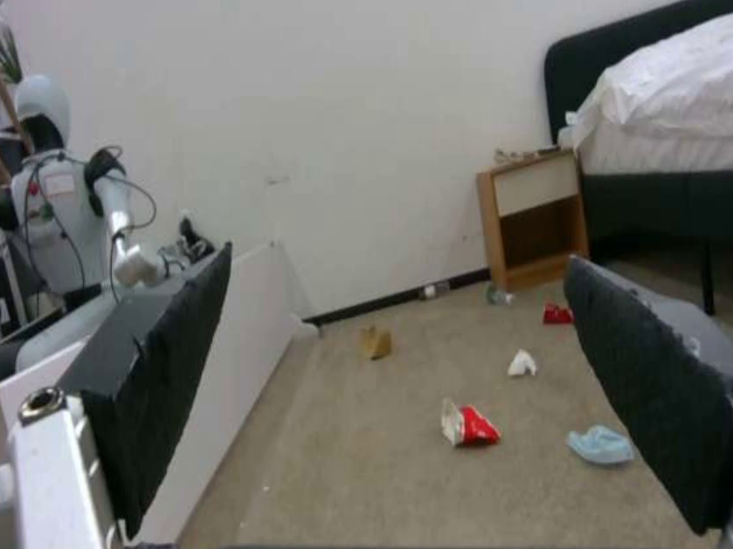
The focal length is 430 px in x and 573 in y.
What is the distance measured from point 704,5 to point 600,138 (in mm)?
960

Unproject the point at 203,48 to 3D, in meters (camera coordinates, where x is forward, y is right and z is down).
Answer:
(2.248, -0.873, -0.913)

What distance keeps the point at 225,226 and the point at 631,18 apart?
87.82 inches

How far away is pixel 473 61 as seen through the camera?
2.165m

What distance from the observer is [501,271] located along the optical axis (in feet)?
6.586

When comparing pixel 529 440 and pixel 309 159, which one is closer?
pixel 529 440

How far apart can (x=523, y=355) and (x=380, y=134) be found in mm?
1287

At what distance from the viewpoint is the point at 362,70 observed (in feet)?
7.247

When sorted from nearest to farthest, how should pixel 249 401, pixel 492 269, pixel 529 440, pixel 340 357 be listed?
pixel 529 440 < pixel 249 401 < pixel 340 357 < pixel 492 269

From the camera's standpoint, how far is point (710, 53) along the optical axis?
1.181m

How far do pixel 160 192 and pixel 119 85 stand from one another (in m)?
0.487

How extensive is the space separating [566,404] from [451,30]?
1.613 metres

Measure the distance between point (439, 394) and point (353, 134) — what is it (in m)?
1.301

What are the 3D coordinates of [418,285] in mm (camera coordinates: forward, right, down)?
(2305, 284, 44)

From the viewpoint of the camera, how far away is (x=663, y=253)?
5.843 feet

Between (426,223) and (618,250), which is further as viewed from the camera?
(426,223)

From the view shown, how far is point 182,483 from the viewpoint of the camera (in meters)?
1.023

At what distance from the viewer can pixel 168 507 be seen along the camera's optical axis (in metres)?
0.949

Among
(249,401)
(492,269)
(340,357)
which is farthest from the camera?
(492,269)

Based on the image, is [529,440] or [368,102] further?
[368,102]

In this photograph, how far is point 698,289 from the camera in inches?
56.93

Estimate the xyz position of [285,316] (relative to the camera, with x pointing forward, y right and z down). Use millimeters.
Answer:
(2148, -413, 157)

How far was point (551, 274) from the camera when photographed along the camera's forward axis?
1957 mm
